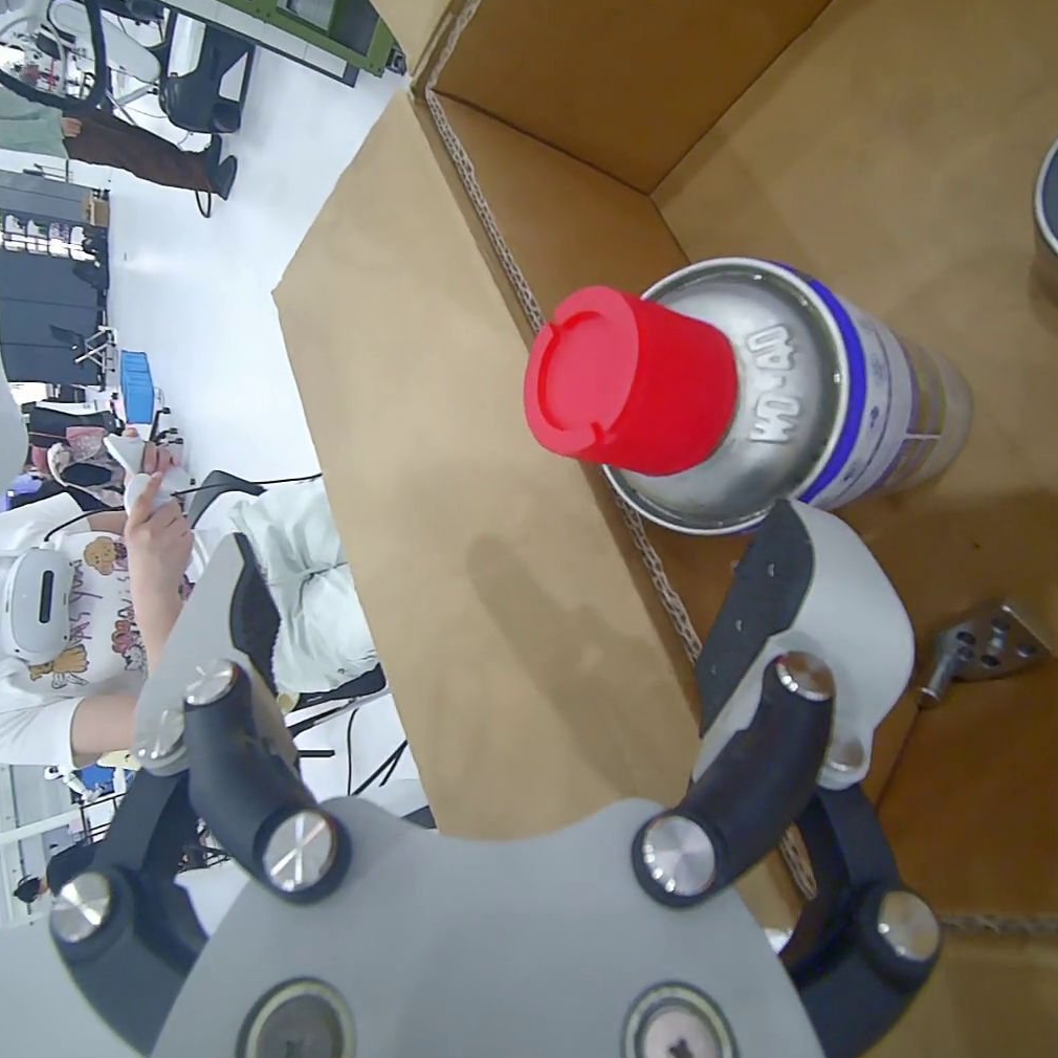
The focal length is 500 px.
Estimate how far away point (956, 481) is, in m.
0.19
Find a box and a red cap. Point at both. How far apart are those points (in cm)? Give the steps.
Box: pixel (616, 130), depth ≈ 22.3 cm
Red cap: pixel (630, 383), depth ≈ 8.9 cm
Gap across the image ≈ 15.5 cm
Depth gap = 22.3 - 8.9 = 13.4 cm
Straight-line distance = √(gap across the image² + depth gap²) = √(15.5² + 13.4²) = 20.5 cm
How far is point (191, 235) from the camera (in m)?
2.96
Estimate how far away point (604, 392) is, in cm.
9.3
